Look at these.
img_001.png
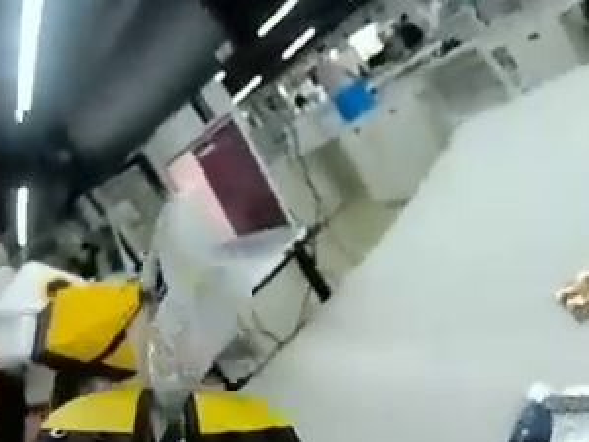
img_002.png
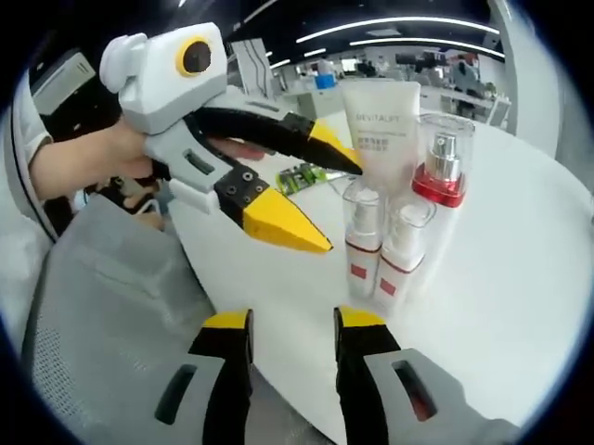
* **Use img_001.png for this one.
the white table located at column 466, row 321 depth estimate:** 46.7 cm
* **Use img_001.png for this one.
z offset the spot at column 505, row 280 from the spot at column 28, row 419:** 30.3 cm
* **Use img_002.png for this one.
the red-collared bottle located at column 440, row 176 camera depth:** 9.2 cm
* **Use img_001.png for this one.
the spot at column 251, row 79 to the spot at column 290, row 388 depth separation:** 454.5 cm
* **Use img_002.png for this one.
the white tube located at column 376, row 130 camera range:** 11.9 cm
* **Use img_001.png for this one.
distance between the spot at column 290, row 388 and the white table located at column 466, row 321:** 25.9 cm
